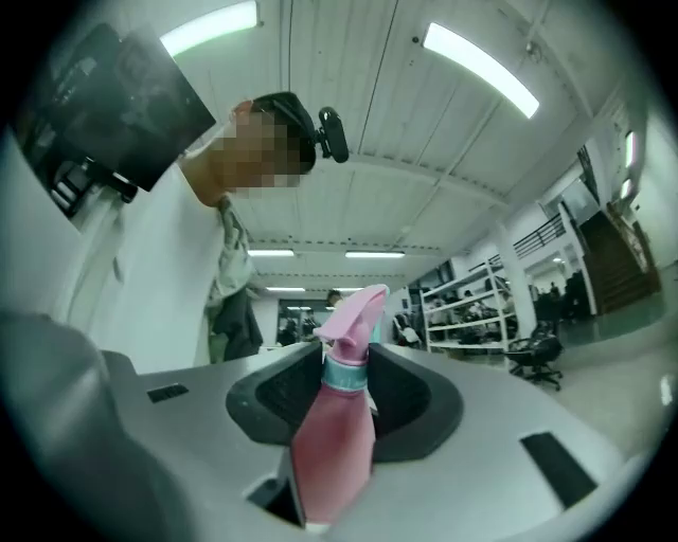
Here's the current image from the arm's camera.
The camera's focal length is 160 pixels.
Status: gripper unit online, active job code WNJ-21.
Estimate the camera's range to the spot at pixel (227, 220). (Unit: centimetres) No need to be exact. Number only.
28
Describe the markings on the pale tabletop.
The pale surface is mostly plain, with dark rectangular patches on it.
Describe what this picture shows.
A fisheye view shows a pink spray bottle between dark gripper jaws over a pale surface, with a person leaning in at the left and a large workspace with shelves, an office chair and ceiling lights behind.
How far away from the viewer does the teal collar at (345, 373) sit, in centimetres? No need to be exact. Number only.
10
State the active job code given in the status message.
The active job code is WNJ-21.
Check if the spot at pixel (354, 305) is closer to camera than the spot at pixel (266, 197).
Yes.
does the spot at pixel (477, 160) sit closer to the lens than the spot at pixel (478, 297) does
Yes.
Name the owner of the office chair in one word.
Unknown
